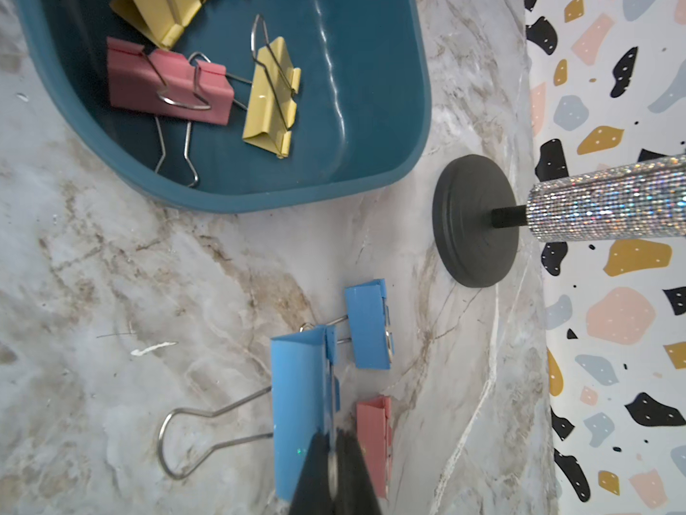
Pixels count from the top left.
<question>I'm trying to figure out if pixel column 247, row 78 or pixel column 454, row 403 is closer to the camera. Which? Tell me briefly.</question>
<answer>Pixel column 247, row 78 is closest.</answer>
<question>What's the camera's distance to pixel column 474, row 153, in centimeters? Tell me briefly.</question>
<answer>Pixel column 474, row 153 sits about 31.7cm away.</answer>
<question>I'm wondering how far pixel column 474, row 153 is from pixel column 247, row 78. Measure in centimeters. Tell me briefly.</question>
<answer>Best guess: 22.4cm.</answer>
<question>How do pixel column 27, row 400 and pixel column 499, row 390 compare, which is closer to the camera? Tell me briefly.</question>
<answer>Going with pixel column 27, row 400.</answer>
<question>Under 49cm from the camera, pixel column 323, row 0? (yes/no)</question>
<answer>Yes.</answer>
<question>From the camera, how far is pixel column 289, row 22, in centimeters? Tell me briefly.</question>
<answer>About 20.2cm.</answer>
